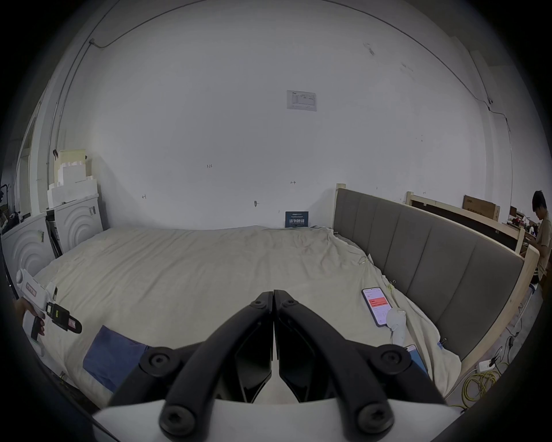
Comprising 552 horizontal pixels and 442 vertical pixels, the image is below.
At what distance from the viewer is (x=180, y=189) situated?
110.6 centimetres

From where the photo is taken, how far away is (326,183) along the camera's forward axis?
3.853 ft

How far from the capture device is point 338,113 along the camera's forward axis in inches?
40.18

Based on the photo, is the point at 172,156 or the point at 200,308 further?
the point at 172,156

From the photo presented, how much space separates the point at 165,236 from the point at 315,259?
97.2 centimetres

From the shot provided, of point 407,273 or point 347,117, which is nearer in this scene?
point 407,273

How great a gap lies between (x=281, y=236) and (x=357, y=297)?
0.623 m

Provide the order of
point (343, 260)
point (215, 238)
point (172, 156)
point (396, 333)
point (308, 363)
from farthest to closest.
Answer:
1. point (172, 156)
2. point (215, 238)
3. point (343, 260)
4. point (396, 333)
5. point (308, 363)

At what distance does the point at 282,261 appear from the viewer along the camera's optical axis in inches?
28.35

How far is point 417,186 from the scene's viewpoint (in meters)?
1.227

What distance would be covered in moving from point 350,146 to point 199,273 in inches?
50.77

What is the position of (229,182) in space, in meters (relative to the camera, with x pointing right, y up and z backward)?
(-0.338, 0.282, -1.124)

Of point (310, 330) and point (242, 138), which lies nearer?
point (310, 330)

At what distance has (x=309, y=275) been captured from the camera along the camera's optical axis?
0.609m

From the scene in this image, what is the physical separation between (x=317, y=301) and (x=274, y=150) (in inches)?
38.51

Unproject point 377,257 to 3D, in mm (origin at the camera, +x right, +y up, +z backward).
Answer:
(434, -157, -608)

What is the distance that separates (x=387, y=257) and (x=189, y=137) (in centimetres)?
140.4

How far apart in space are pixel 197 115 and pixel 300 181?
933 mm

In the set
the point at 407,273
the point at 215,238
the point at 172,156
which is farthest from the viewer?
the point at 172,156

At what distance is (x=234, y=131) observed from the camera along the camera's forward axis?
1.023 meters

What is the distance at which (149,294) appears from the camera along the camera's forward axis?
0.433m

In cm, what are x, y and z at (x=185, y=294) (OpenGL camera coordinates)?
(-31.4, -25.2, -47.4)

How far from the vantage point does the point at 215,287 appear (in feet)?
1.735
